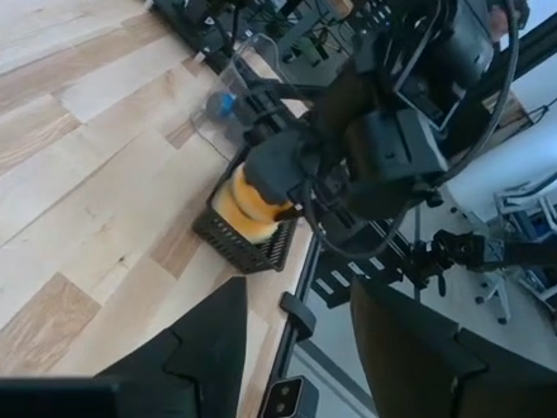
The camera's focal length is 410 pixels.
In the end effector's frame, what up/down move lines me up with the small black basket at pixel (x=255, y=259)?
13.9 centimeters down
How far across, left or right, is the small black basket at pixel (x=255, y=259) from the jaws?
2.5 centimeters to the left
